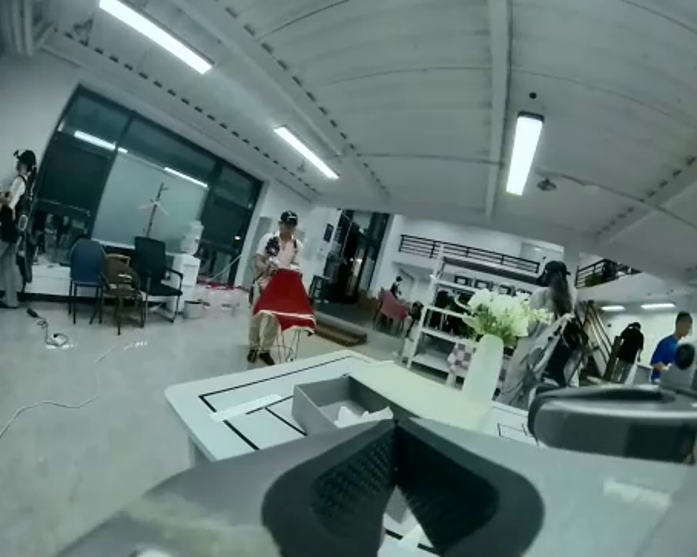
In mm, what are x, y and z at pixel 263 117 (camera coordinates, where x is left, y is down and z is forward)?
(1203, -2184, 2843)

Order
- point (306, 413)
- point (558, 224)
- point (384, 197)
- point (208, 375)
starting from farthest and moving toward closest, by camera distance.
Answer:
point (384, 197) > point (558, 224) > point (208, 375) > point (306, 413)

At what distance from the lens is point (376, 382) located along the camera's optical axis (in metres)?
0.371

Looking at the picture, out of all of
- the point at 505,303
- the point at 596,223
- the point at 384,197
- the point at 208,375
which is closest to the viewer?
the point at 505,303

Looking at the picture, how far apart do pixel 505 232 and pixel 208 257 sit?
4.925 m

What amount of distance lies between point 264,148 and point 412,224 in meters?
3.131

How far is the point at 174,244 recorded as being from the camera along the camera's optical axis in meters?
3.296

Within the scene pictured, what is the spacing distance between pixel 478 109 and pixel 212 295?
396.9cm

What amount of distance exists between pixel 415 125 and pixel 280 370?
104.96 inches

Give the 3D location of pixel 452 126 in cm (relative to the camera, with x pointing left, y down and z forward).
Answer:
(-98.9, -158.3, 201.1)

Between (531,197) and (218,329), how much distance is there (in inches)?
177.10

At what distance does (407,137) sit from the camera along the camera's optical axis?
2.466 m

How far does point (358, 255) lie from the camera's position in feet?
15.792

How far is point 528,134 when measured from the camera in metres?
1.282

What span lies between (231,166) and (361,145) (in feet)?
7.790

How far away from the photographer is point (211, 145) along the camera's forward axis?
3.310 meters

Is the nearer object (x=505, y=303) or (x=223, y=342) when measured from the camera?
(x=505, y=303)

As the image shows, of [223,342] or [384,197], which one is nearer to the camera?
[223,342]

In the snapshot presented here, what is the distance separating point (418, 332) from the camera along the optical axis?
3.229 metres

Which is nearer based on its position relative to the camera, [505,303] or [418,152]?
[505,303]

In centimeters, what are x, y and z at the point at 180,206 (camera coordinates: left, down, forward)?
(261.3, -114.2, 326.4)

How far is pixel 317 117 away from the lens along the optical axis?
8.021 ft

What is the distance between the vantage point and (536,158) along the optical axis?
182.8 centimetres
